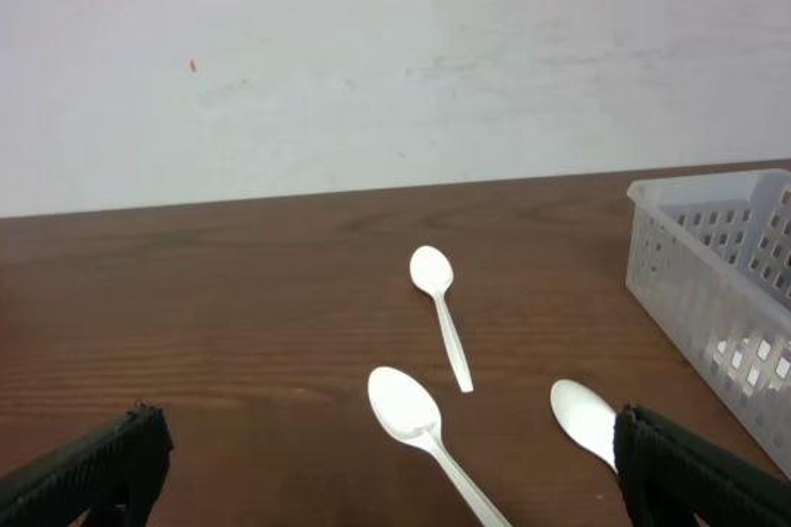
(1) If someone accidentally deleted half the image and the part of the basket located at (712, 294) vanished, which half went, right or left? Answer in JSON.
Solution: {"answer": "right"}
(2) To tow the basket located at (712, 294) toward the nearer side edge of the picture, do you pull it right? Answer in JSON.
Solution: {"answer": "yes"}
